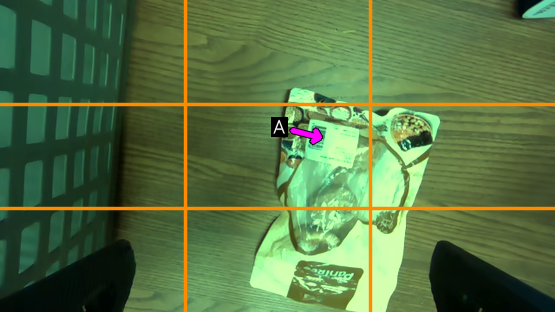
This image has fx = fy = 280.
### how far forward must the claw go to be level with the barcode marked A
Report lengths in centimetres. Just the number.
19.1

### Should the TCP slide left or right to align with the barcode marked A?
right

